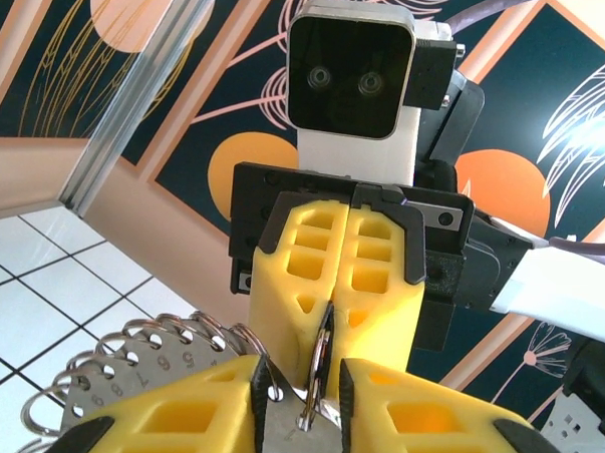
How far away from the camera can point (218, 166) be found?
71.3 centimetres

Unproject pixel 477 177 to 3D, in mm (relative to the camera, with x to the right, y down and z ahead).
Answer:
(294, -82, 671)

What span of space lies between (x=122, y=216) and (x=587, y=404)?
74.3 cm

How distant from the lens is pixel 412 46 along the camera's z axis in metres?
0.13

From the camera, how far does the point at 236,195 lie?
0.17 m

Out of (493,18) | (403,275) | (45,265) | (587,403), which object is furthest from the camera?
(493,18)

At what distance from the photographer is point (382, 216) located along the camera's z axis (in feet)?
0.45

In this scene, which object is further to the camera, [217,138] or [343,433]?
[217,138]

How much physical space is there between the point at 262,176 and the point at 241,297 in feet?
2.04

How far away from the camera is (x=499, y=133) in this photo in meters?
0.65

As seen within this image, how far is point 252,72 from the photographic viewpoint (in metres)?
0.67

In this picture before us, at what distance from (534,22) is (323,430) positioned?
0.72 meters

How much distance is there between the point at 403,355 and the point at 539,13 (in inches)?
27.41

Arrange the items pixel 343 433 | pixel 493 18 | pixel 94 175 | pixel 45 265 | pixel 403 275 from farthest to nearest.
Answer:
pixel 94 175, pixel 493 18, pixel 45 265, pixel 403 275, pixel 343 433

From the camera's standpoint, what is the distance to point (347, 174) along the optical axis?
0.560ft

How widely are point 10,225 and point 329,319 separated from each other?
0.61 meters

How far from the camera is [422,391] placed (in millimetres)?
72

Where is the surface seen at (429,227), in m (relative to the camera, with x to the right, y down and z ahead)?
(0.054, 0.000, 0.170)

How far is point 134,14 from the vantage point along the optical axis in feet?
1.88

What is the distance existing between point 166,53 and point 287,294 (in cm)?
67.1

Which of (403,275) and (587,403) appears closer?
(403,275)

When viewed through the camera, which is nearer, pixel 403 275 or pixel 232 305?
pixel 403 275

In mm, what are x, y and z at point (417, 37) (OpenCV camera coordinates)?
(40, -66, 139)
